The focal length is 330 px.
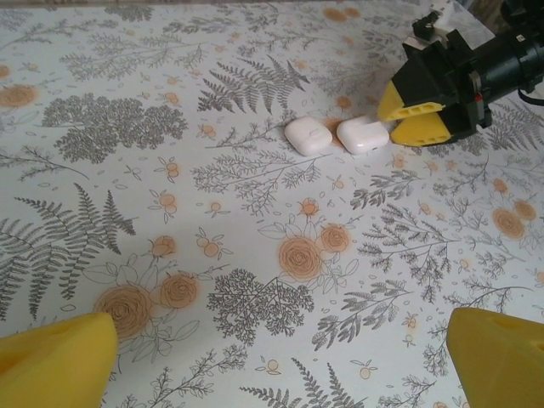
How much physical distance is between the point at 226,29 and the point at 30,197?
0.33 metres

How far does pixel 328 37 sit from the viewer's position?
49.8cm

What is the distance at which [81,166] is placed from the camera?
293 millimetres

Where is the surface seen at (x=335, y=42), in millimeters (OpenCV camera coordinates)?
(91, -244, 495)

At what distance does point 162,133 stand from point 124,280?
15.2 centimetres

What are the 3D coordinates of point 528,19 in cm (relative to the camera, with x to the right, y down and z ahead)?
(23.6, -17.2, 30.7)

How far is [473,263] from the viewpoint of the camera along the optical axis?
335mm

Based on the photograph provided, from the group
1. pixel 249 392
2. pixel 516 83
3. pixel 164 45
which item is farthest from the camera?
pixel 164 45

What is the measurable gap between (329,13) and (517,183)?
1.248 ft

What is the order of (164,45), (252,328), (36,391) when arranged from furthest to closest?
1. (164,45)
2. (252,328)
3. (36,391)

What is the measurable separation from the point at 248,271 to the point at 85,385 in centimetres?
19.7

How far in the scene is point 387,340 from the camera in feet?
0.90

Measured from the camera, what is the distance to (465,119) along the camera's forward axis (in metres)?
0.36

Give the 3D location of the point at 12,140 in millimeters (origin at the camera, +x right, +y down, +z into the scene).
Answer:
(-233, -57, 290)

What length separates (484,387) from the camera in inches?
3.16

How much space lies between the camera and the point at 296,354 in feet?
0.82

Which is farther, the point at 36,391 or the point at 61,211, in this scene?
the point at 61,211

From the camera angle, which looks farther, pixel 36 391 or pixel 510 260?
pixel 510 260

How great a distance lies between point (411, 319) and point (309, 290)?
95 millimetres

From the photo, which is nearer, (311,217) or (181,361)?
(181,361)

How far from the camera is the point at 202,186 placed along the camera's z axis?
311 millimetres

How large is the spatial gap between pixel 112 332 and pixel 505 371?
10.0 centimetres

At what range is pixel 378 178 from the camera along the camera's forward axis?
0.37m
